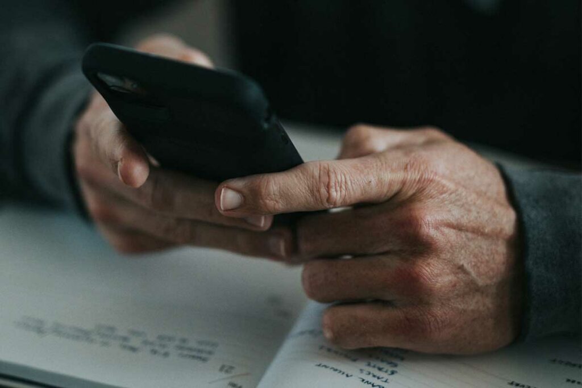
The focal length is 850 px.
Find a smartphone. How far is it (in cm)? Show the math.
Location: (191, 113)
Edge pixels: (82, 61), (299, 163)
Apparent size = √((299 − 82)² + (163 − 61)²) = 240 px
Physical size ≈ 11.8 cm
Depth = focal length × physical size / apparent size = 850 × 11.8 / 240 = 41.8 cm
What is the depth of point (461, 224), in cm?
47.3
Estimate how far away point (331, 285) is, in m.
0.481
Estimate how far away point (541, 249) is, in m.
0.466
